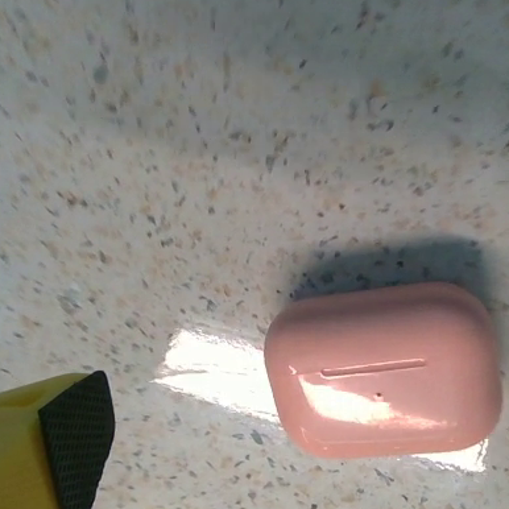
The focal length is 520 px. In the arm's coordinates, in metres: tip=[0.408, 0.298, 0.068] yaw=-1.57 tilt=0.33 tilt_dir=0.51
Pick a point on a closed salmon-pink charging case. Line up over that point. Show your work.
Closed salmon-pink charging case: pixel (384, 368)
Going straight down, the gripper lands at: (347, 323)
Gap right in the image: about 0.009 m
Gap up in the image: about -0.011 m
Image right, in the arm's axes = (cos(yaw), sin(yaw)) = (cos(-1.57), sin(-1.57)) = (0.001, -1.000)
Image up, in the arm's axes = (-sin(yaw), cos(yaw)) = (1.000, 0.001)
Move = gap right * image right + gap up * image up = 0.009 * (0.001, -1.000) + (-0.011) * (1.000, 0.001) = (-0.011, -0.009) m
Goal = tip + move = (0.408, 0.298) + (-0.011, -0.009) = (0.397, 0.289) m
Length of the move = sqrt((-0.011)^2 + (-0.009)^2) = 0.014 m
Lined up before moving (within 0.02 m)? 0.014 < 0.02, so yes
